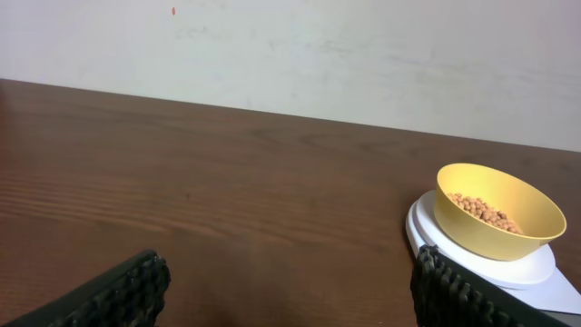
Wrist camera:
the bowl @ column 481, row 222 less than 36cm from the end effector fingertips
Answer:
Yes.
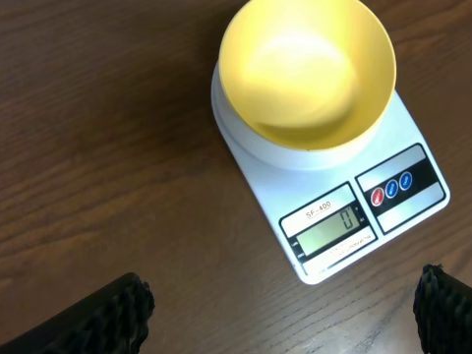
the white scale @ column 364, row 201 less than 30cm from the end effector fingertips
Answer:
Yes.
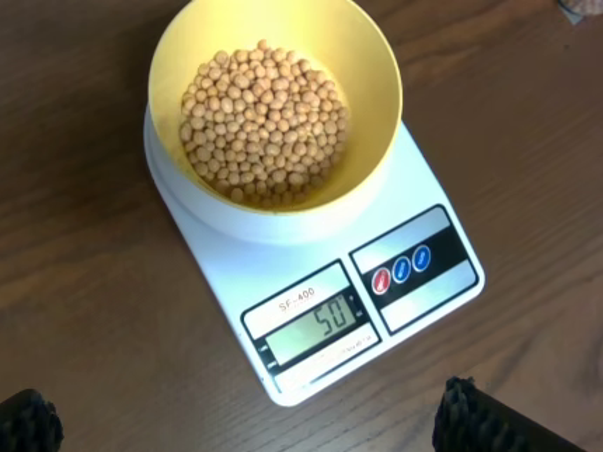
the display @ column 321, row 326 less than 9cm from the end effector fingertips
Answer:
No.
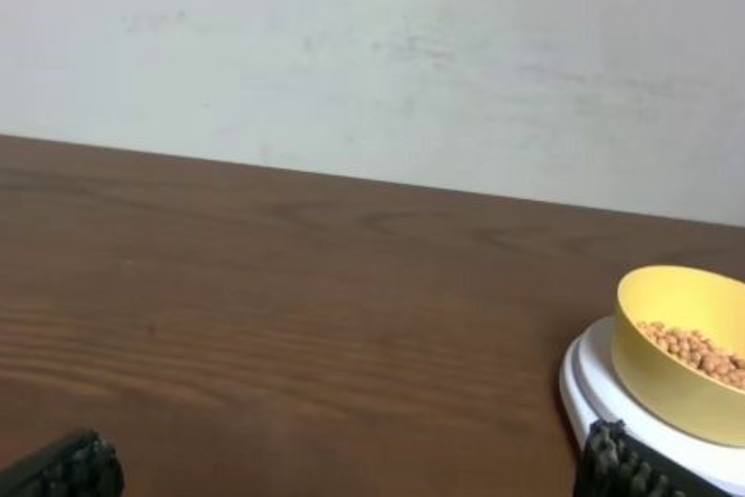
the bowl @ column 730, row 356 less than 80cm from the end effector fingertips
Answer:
Yes.
